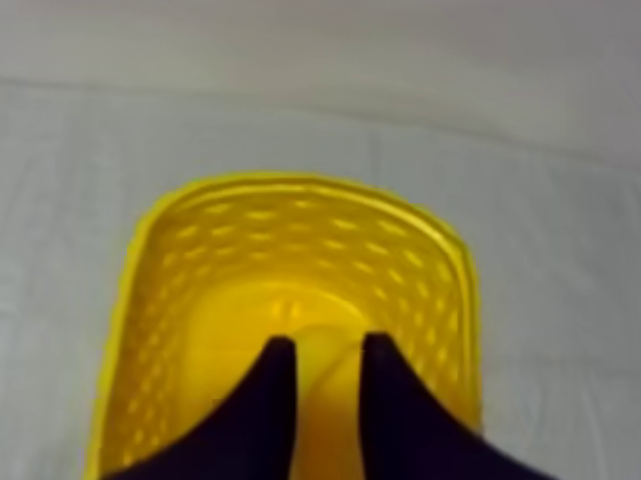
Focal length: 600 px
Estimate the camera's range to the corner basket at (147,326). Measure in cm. about 29.5 centimeters
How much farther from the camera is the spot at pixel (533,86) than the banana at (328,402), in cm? about 8.0 centimeters
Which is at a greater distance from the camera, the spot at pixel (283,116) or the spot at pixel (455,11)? the spot at pixel (283,116)
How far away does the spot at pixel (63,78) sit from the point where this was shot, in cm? about 44.4 centimeters
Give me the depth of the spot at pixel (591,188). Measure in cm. about 46.7 centimeters
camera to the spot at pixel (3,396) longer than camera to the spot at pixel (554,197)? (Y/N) N
